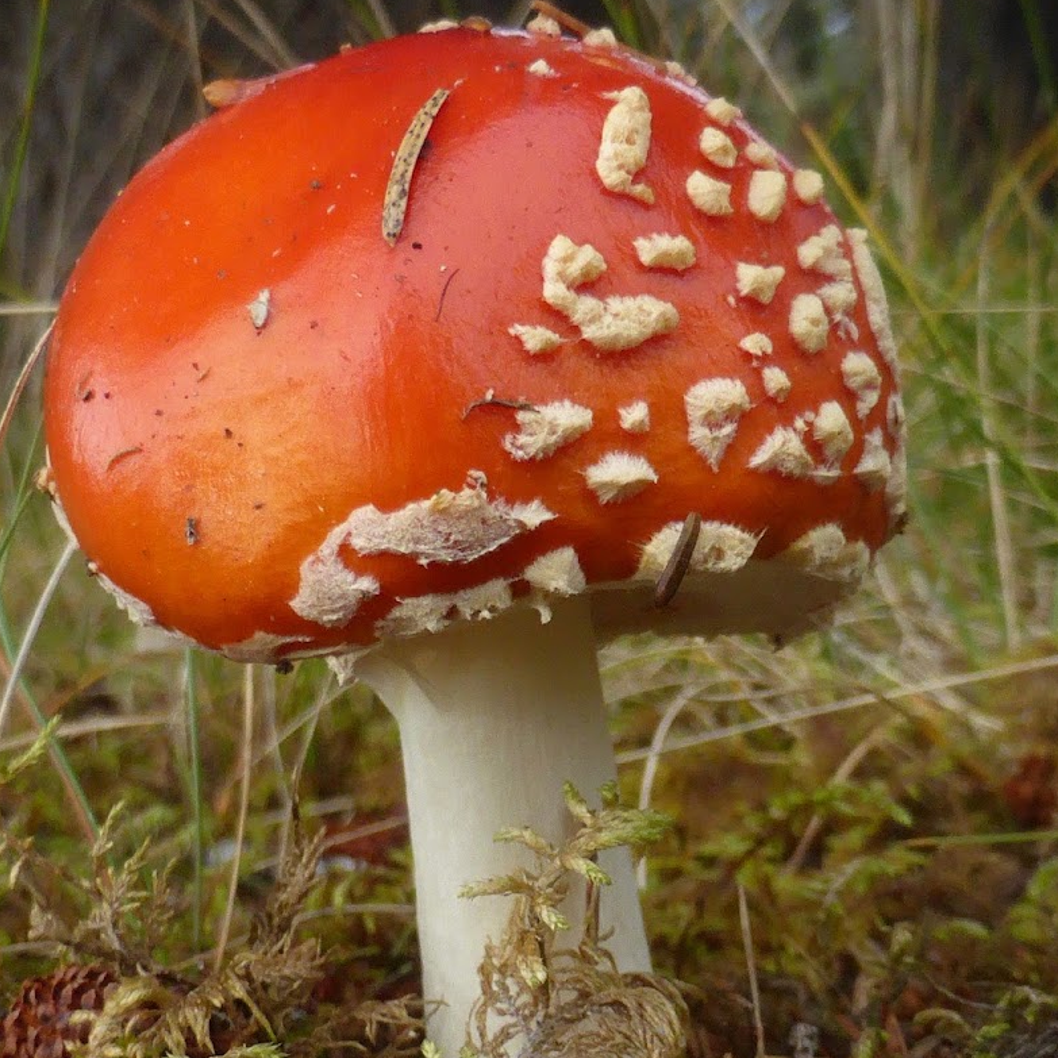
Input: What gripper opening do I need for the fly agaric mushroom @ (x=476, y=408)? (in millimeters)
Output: 94 mm.
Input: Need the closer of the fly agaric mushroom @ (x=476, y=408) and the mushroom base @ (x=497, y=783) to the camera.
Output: The fly agaric mushroom.
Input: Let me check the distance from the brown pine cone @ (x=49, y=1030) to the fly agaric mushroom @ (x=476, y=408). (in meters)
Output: 0.099 m.
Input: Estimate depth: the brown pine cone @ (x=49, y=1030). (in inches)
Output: 10.0 in.
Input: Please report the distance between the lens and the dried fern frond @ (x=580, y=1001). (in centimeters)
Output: 23.8 cm.
